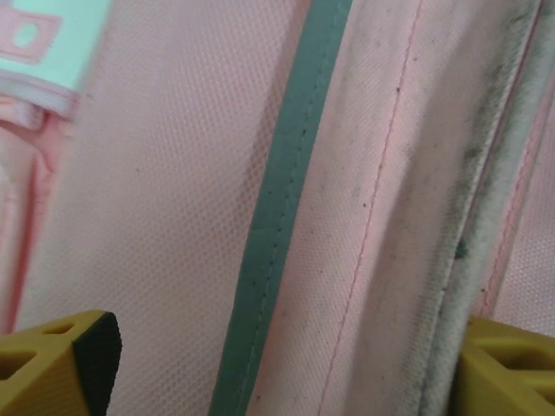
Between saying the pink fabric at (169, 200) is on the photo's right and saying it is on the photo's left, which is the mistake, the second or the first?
the first
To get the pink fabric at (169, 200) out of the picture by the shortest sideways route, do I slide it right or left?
left
